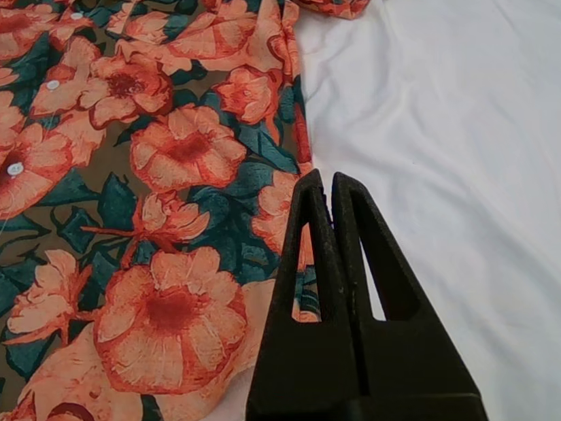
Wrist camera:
Query: Which is closest to the camera between the spot at x=475, y=251 and the spot at x=42, y=183?
Result: Checking the spot at x=475, y=251 against the spot at x=42, y=183, the one with less depth is the spot at x=475, y=251.
Query: Which is closest to the camera between the spot at x=172, y=127 and the spot at x=54, y=363?
Result: Checking the spot at x=172, y=127 against the spot at x=54, y=363, the one with less depth is the spot at x=54, y=363.
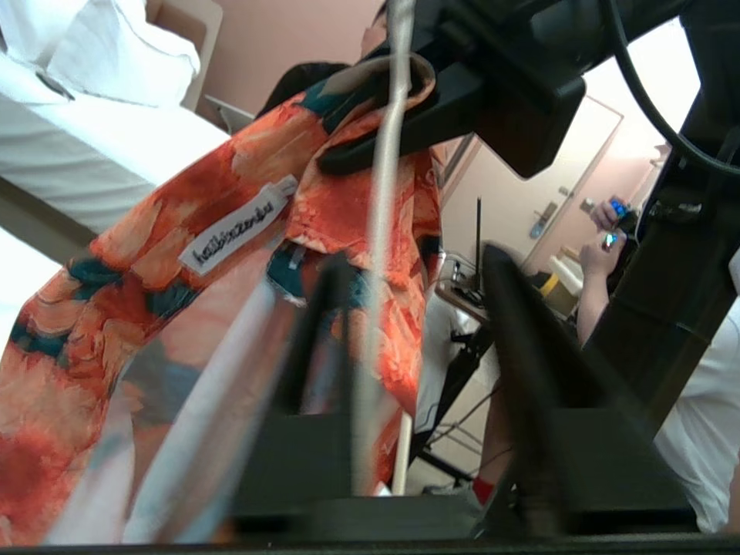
Query: Which is closest to the camera between the spot at x=297, y=38 and the spot at x=452, y=345?
Result: Checking the spot at x=297, y=38 against the spot at x=452, y=345, the one with less depth is the spot at x=452, y=345.
Query: Which is closest to the camera between the spot at x=85, y=81 and the spot at x=28, y=166?
Result: Checking the spot at x=85, y=81 against the spot at x=28, y=166, the one with less depth is the spot at x=28, y=166.
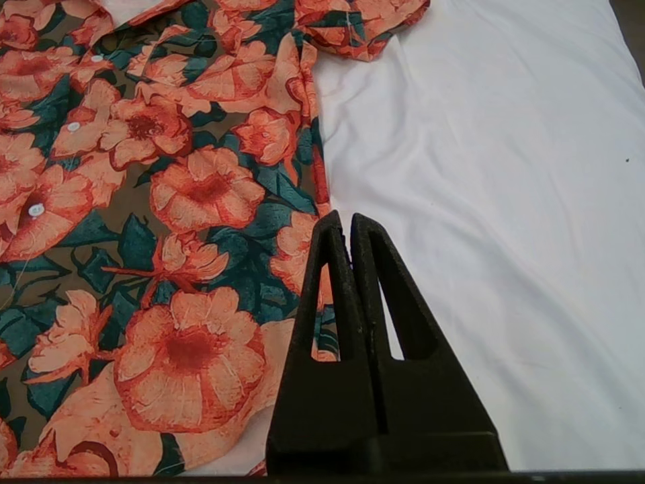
Query: Which is closest to the camera between the spot at x=136, y=41 and the spot at x=118, y=285?
Result: Checking the spot at x=136, y=41 against the spot at x=118, y=285, the one with less depth is the spot at x=118, y=285.
Query: Which is closest to the camera between the spot at x=371, y=45 and the spot at x=223, y=278?
Result: Checking the spot at x=371, y=45 against the spot at x=223, y=278, the one with less depth is the spot at x=223, y=278.
